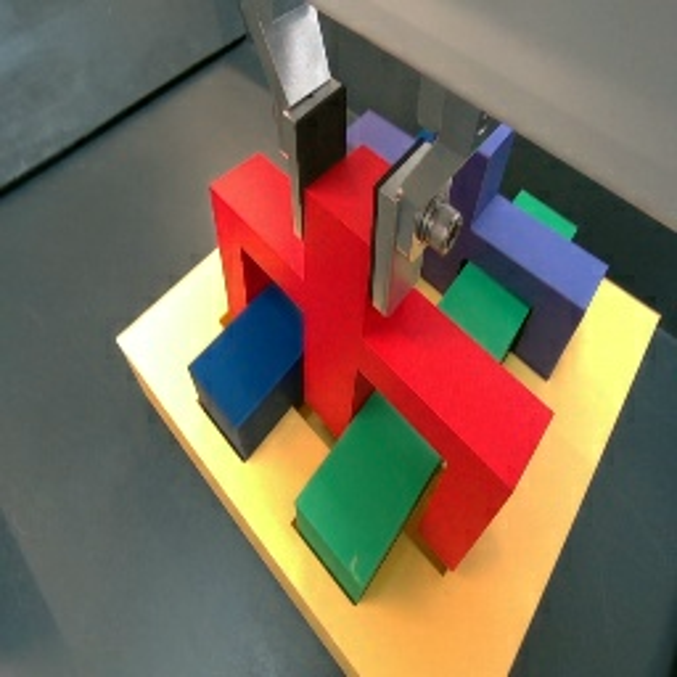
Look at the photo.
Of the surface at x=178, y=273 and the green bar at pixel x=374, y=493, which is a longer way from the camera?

The surface at x=178, y=273.

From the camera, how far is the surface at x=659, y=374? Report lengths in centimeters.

29.3 cm.

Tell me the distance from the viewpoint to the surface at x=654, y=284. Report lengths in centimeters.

30.3 cm.

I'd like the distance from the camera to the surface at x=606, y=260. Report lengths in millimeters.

320 mm.

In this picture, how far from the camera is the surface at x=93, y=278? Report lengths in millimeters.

325 mm.

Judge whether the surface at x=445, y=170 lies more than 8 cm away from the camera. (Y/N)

Y.

